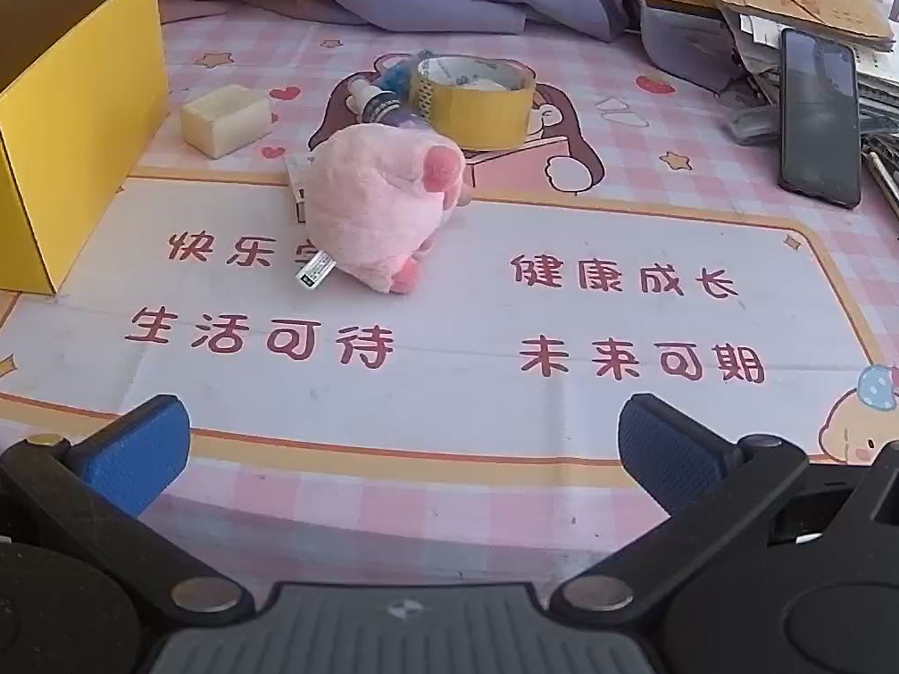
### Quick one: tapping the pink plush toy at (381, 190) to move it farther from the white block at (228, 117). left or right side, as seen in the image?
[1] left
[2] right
[1]

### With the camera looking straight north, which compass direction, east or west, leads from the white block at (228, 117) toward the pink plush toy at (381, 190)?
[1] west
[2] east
[2]

